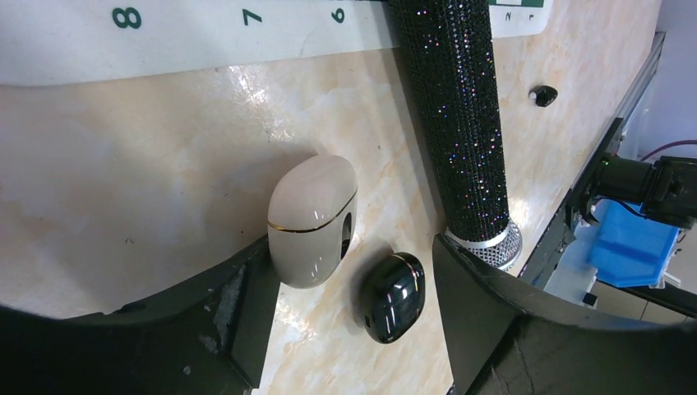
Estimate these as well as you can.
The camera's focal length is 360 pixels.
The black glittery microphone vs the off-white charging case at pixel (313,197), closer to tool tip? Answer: the off-white charging case
